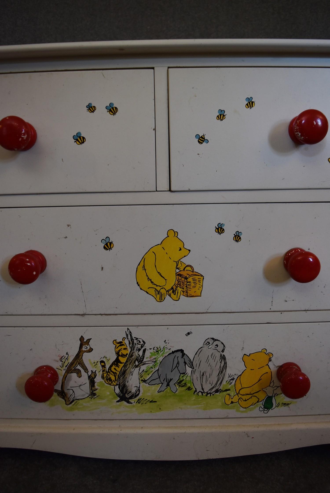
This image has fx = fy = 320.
1. open gripper how much for the red round knob at 26,267?
About 49 mm across.
2. what depth is the red round knob at 26,267 at
Depth: 505 mm.
